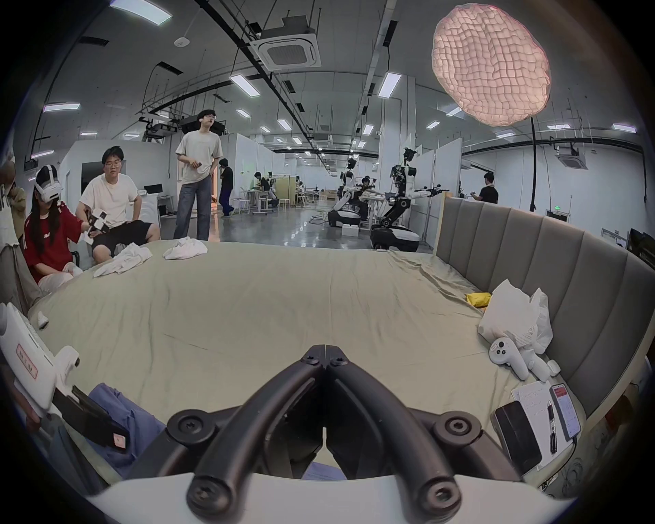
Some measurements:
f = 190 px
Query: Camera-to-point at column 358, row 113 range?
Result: 5.56 m.
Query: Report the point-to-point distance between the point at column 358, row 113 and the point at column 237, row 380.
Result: 7.77 m.
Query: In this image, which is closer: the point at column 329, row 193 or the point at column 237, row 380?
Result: The point at column 237, row 380.
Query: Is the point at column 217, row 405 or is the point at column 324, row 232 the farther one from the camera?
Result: The point at column 324, row 232.
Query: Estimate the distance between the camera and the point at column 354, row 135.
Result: 6.21 m.
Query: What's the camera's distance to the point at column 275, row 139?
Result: 6.48 m.
